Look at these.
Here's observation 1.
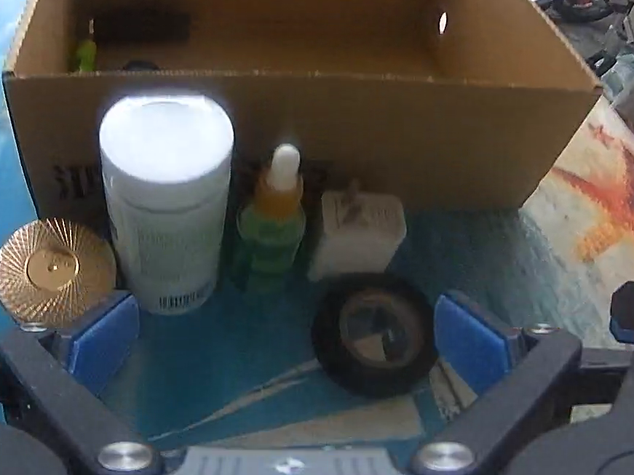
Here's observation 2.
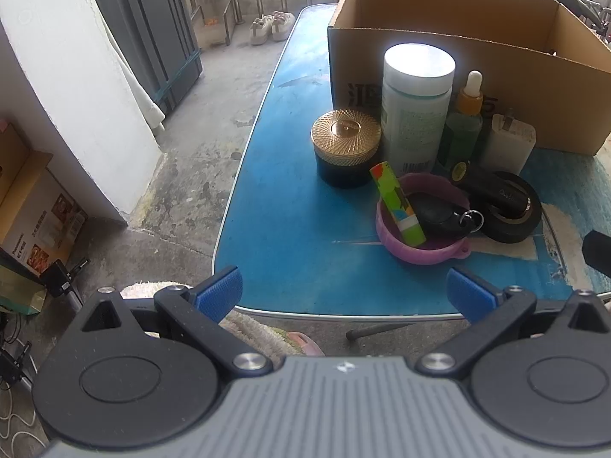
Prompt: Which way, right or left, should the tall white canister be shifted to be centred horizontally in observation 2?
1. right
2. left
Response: 2

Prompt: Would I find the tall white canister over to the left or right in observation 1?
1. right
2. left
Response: 2

